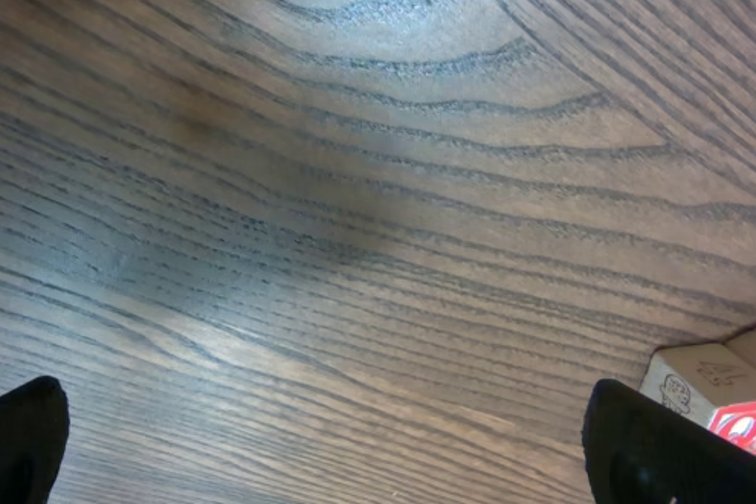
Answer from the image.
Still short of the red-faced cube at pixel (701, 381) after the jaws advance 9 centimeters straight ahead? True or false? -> False
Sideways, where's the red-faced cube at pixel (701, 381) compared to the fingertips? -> 14.4 centimeters right
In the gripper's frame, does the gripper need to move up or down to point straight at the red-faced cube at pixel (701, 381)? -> Down
